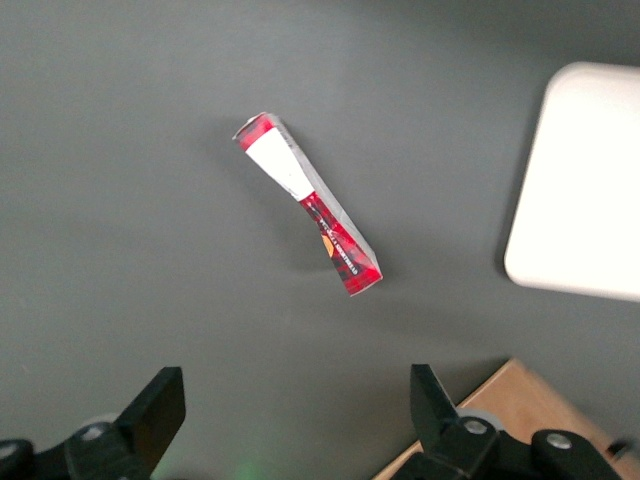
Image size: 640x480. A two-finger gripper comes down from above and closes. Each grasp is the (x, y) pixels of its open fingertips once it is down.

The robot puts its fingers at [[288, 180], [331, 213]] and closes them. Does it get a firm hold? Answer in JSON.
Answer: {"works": false, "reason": "too_narrow"}

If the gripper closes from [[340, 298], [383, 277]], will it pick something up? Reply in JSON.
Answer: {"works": false, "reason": "off_balance"}

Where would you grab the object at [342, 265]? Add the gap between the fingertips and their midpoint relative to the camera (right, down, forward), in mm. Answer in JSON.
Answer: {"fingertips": [[301, 213], [331, 191]], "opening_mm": 41, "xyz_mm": [-7, -46, 417]}

